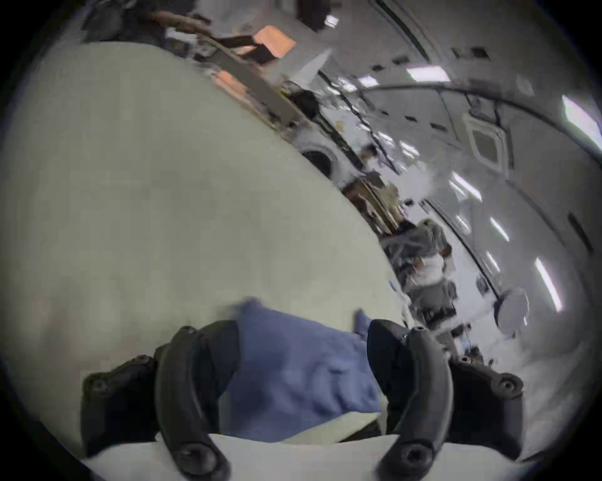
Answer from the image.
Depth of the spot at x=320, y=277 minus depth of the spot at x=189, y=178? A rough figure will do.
It's 126 millimeters deeper.
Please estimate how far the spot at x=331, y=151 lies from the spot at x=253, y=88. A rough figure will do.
Straight line: 748 millimeters.
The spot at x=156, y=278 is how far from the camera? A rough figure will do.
Maybe 110 millimeters.
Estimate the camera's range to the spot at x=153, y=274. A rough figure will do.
About 110 millimeters from the camera.
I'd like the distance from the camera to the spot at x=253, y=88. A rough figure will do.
It's roughly 832 millimeters from the lens.
